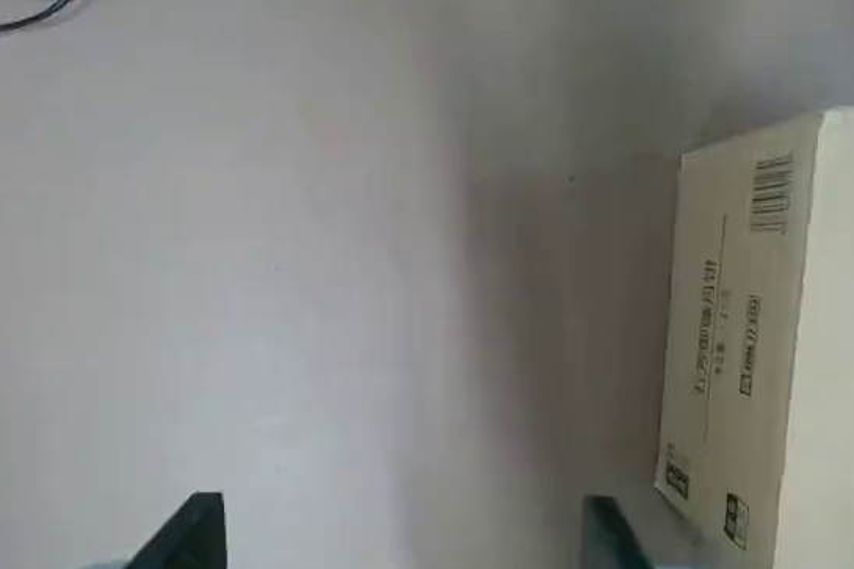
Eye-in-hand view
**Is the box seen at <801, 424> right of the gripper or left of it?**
Right.

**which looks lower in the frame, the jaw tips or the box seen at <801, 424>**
The jaw tips.

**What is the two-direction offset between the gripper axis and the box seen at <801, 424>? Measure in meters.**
Right 0.254 m, then down 0.063 m.

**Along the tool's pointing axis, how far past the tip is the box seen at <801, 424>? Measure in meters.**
~0.261 m.

